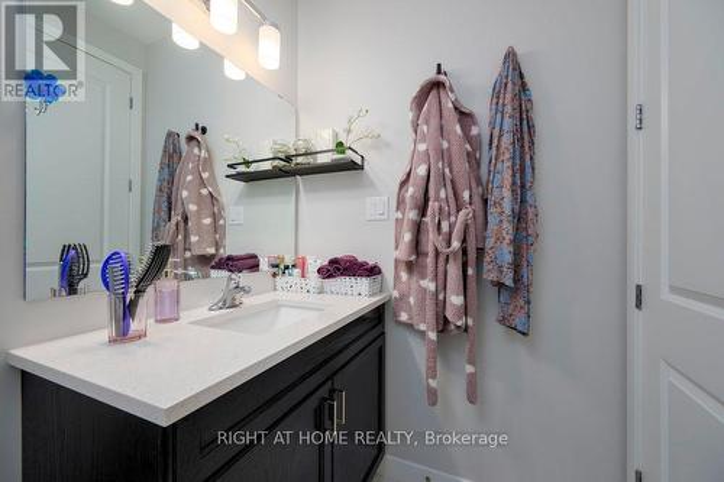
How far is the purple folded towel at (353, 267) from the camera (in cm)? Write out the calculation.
Endpoints: (316, 270), (380, 267)
Actual size ~ 30.6 cm
Size in the image = sqrt((380 - 316)**2 + (270 - 267)**2) = 64 px
Focal length ~ 290 px
Distance from the camera = focal length * actual size / size in the image = 290 * 30.6 / 64 = 138.7 cm
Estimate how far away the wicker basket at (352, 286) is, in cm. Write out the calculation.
Endpoints: (322, 289), (382, 285)
Actual size ~ 28.5 cm
Size in the image = sqrt((382 - 322)**2 + (289 - 285)**2) = 60 px
Distance from the camera = focal length * actual size / size in the image = 290 * 28.5 / 60 = 137.8 cm
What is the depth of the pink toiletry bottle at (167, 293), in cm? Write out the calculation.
Endpoints: (168, 264), (168, 323)
Actual size ~ 19.0 cm
Size in the image = 323 - 264 = 59 px
Distance from the camera = focal length * actual size / size in the image = 290 * 19.0 / 59 = 93.4 cm
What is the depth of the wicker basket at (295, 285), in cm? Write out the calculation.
Endpoints: (274, 283), (322, 286)
Actual size ~ 24.4 cm
Size in the image = sqrt((322 - 274)**2 + (286 - 283)**2) = 48 px
Distance from the camera = focal length * actual size / size in the image = 290 * 24.4 / 48 = 147.4 cm
